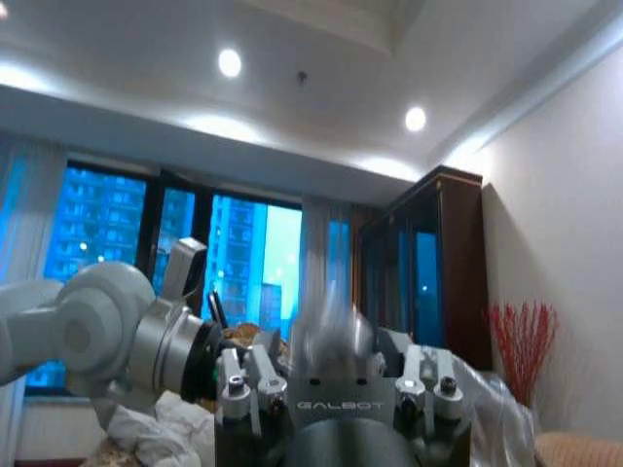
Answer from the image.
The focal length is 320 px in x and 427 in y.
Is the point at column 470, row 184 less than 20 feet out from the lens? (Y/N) Y
